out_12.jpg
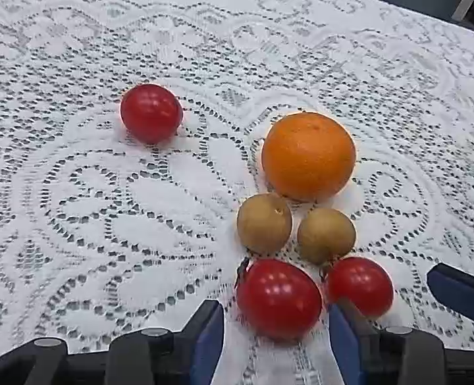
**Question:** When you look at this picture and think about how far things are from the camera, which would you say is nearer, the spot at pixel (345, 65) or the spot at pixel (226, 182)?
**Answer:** The spot at pixel (226, 182).

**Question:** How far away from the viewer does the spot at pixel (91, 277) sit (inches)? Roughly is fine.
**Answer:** About 8 inches.

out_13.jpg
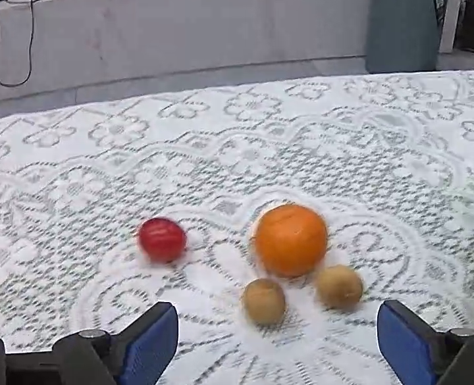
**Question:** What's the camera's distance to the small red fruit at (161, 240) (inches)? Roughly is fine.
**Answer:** About 12 inches.

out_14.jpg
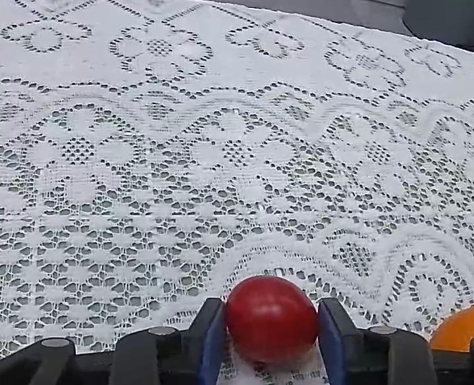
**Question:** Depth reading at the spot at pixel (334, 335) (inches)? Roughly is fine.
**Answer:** About 5 inches.

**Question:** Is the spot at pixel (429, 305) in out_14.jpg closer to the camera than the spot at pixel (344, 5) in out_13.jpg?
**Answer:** Yes.

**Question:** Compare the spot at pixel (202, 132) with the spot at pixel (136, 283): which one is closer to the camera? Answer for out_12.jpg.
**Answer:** The spot at pixel (136, 283).

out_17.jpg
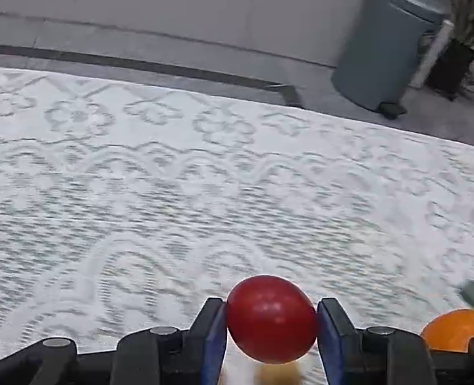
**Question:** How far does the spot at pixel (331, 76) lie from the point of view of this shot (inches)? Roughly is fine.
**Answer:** About 65 inches.

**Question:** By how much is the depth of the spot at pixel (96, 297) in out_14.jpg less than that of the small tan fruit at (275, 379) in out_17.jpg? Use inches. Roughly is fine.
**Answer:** 5 inches.

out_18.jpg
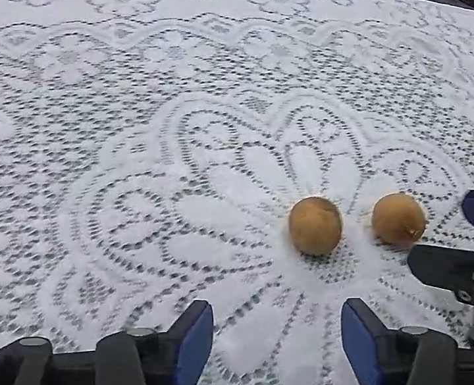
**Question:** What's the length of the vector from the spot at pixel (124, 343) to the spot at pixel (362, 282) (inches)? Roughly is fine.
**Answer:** About 6 inches.

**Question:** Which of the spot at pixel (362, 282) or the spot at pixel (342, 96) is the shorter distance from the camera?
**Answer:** The spot at pixel (362, 282).

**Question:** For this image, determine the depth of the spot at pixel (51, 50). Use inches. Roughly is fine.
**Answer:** About 12 inches.

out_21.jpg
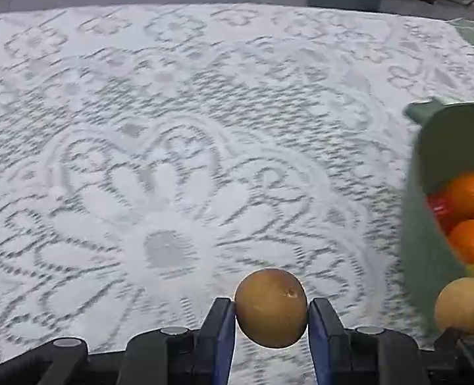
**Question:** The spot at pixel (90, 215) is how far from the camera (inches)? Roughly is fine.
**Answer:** About 12 inches.

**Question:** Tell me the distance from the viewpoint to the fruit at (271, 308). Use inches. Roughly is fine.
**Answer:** About 6 inches.

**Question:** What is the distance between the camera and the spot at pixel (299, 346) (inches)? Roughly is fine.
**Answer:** About 10 inches.

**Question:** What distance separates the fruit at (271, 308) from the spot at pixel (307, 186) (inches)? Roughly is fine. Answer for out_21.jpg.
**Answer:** About 8 inches.

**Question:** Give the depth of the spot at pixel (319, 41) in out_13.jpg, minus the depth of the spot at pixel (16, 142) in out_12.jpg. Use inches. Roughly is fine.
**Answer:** 55 inches.

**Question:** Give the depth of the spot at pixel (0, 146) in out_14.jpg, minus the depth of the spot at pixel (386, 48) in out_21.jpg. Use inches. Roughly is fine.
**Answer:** -12 inches.

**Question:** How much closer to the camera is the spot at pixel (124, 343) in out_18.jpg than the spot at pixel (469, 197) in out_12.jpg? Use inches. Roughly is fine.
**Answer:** 8 inches.

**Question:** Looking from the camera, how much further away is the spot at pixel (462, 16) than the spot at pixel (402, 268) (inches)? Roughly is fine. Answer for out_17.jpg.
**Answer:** About 53 inches.

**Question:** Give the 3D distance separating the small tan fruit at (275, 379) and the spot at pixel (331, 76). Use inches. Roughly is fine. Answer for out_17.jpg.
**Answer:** About 59 inches.

